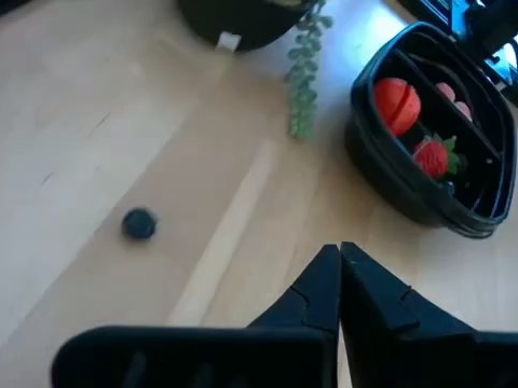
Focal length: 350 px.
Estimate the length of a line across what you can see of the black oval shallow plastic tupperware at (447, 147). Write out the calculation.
Real span ≈ 15.0 cm
Opposite edges: (366, 66), (509, 209)
Span in pixels = √((509 − 366)² + (209 − 66)²) = 202 px
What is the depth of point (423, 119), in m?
0.336
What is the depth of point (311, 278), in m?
0.077
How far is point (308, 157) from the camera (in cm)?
24.7
